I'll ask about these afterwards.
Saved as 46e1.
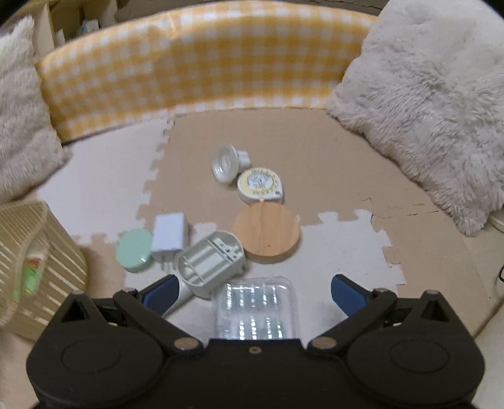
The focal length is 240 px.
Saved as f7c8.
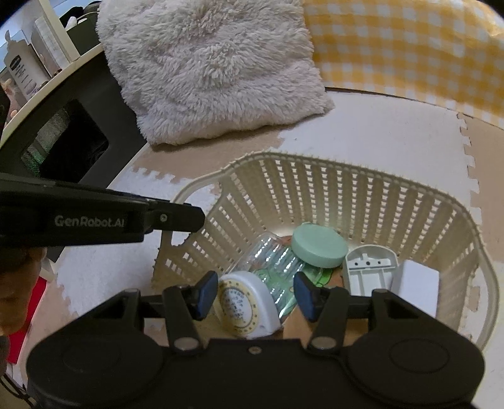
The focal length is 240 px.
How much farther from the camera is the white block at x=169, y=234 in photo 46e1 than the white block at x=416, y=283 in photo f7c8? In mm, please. 95mm
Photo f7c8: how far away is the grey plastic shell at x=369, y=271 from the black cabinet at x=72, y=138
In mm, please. approximately 525mm
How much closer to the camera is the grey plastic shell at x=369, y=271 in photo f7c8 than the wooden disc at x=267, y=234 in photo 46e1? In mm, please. 60mm
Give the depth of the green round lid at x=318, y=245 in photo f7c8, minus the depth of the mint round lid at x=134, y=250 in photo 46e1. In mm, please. -42mm
